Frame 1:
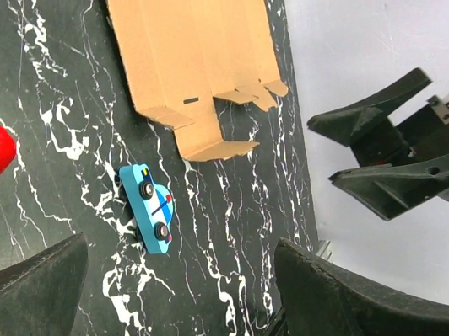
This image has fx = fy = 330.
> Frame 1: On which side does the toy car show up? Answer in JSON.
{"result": "left"}
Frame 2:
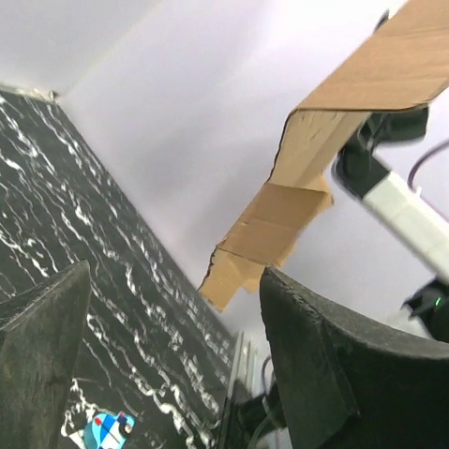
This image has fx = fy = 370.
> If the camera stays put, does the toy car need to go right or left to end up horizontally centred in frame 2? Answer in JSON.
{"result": "right"}
